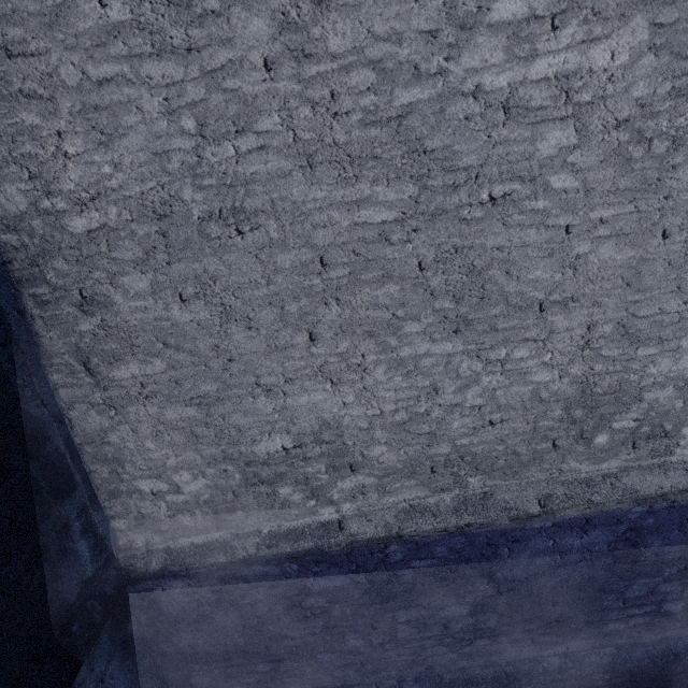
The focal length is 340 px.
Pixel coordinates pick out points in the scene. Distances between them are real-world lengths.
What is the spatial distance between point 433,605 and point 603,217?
3326mm

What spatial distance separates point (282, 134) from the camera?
205 centimetres

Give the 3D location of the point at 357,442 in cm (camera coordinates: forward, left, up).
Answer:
(269, -11, -77)

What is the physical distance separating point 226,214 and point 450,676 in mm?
4581

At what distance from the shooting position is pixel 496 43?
1945mm

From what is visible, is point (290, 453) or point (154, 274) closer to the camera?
point (154, 274)

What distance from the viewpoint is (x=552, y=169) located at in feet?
7.04

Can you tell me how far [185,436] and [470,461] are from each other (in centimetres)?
225

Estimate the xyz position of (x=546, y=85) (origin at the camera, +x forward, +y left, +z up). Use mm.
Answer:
(2010, -1184, 1510)

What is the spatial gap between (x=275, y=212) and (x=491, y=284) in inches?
59.6

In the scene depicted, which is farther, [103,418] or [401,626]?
[401,626]

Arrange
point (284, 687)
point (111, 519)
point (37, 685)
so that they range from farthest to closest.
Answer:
point (284, 687), point (111, 519), point (37, 685)

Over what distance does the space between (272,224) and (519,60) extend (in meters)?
1.71

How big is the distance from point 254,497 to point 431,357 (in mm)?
1823

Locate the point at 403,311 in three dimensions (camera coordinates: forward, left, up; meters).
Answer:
(2.39, -0.41, 0.23)

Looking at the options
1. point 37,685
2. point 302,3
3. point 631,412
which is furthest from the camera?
point 631,412

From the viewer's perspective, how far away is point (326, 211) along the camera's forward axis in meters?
2.19

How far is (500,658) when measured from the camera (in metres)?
3.32

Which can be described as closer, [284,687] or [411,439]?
[411,439]

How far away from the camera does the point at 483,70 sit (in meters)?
1.98

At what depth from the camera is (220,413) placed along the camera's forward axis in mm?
2586

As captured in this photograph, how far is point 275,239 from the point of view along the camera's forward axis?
223cm

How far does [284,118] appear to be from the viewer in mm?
2029
